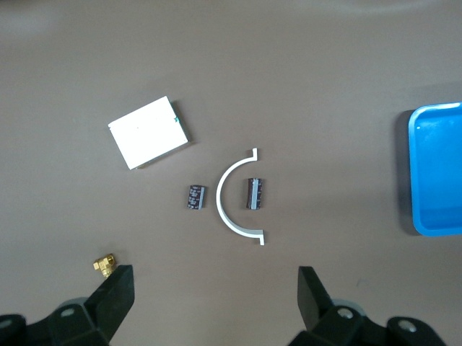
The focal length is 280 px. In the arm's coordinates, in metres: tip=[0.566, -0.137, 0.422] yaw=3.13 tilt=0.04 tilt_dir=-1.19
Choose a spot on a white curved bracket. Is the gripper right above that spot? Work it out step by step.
White curved bracket: at (253, 233)
Spot straight below the gripper: (232, 195)
Offset right in the image ~ 0.042 m
Offset up in the image ~ -0.081 m
Image right, in the arm's axes = (cos(yaw), sin(yaw)) = (cos(3.13), sin(3.13)) = (-1.000, 0.012)
Image up, in the arm's axes = (-sin(yaw), cos(yaw)) = (-0.012, -1.000)
Move = offset right * image right + offset up * image up = 0.042 * (-1.000, 0.012) + (-0.081) * (-0.012, -1.000) = (-0.041, 0.082) m
Target = tip + move = (0.566, -0.137) + (-0.041, 0.082) = (0.525, -0.055) m
Length of the move = sqrt((-0.041)**2 + 0.082**2) = 0.092 m
Lined up (within 0.02 m)? 0.092 >= 0.02, so no
